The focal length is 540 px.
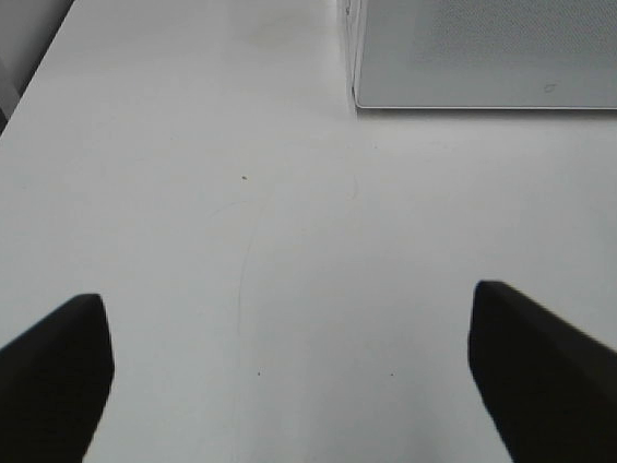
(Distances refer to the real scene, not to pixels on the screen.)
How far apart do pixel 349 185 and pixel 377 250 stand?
74 mm

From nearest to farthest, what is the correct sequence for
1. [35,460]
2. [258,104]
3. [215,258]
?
1. [35,460]
2. [215,258]
3. [258,104]

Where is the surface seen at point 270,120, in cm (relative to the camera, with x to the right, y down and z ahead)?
(-3.9, -11.2, 53.8)

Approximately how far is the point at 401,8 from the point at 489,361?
0.381m

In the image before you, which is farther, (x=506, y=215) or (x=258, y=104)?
(x=258, y=104)

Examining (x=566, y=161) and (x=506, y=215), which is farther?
(x=566, y=161)

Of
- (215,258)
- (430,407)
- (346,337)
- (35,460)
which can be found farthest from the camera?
(215,258)

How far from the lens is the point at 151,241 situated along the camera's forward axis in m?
0.447

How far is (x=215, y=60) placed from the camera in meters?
0.599

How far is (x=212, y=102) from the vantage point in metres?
0.556

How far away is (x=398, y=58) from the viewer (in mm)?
474

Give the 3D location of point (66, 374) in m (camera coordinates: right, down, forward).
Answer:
(-0.044, 0.026, 0.099)

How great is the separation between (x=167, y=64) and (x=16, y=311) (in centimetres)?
31.7

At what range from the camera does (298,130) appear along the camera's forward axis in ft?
1.737

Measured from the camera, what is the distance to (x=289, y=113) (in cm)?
54.5

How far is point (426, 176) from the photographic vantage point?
493mm

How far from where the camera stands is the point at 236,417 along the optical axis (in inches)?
14.28

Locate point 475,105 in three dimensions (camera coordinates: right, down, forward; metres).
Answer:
(0.162, -0.123, 0.527)

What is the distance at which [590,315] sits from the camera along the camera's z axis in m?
0.410

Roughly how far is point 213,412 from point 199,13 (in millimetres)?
495

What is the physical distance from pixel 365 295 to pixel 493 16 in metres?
0.254

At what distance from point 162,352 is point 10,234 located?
7.08 inches

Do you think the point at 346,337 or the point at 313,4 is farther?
the point at 313,4
